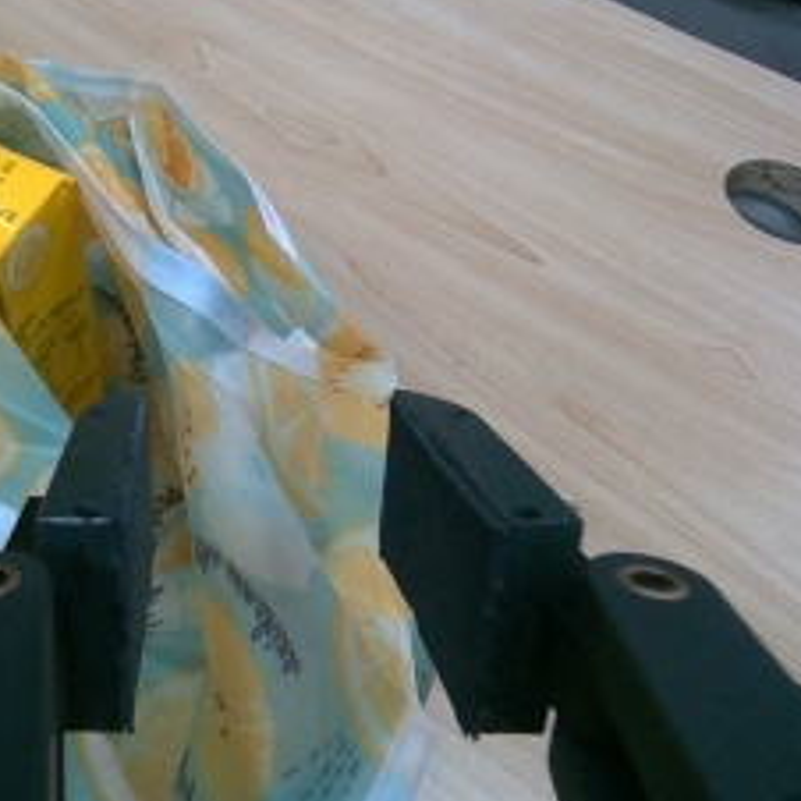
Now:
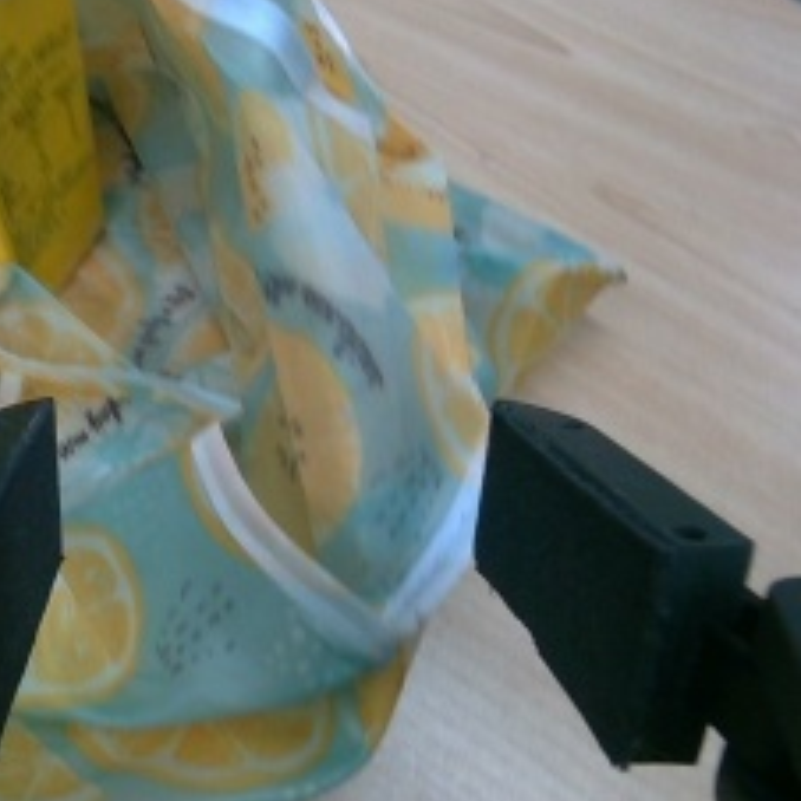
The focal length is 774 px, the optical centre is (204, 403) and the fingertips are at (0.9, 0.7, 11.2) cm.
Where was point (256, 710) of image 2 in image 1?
out of view
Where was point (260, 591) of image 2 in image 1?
out of view
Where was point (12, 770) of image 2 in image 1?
out of view
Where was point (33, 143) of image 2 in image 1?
[45, 378]
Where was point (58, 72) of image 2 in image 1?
[70, 321]
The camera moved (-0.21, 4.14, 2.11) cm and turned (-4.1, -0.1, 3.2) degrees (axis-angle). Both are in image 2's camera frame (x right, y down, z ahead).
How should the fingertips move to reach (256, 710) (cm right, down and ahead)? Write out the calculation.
Match in image 1: out of view, so can't triangulate
Depth by eye ~ 14.2 cm
Right of the camera = (x - centre x) * depth / focal length = (256 - 204) * 14.2 / 774 = 1.0 cm
Down from the camera = (y - centre y) * depth / focal length = (710 - 403) * 14.2 / 774 = 5.6 cm
From the fingertips = (right, down, depth) - fingertips = (1.0, 5.6, 14.2) - (0.9, 0.7, 11.2) = (0.1, 4.9, 3.0) cm
Between the fingers? no
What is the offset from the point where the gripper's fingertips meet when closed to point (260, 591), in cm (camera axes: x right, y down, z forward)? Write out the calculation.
Match in image 1: out of view, so can't triangulate
Depth by eye ~ 14.0 cm
Right of the camera = (x - centre x) * depth / focal length = (260 - 204) * 14.0 / 774 = 1.0 cm
Down from the camera = (y - centre y) * depth / focal length = (591 - 403) * 14.0 / 774 = 3.4 cm
From the fingertips = (right, down, depth) - fingertips = (1.0, 3.4, 14.0) - (0.9, 0.7, 11.2) = (0.1, 2.7, 2.8) cm
Between the fingers? no
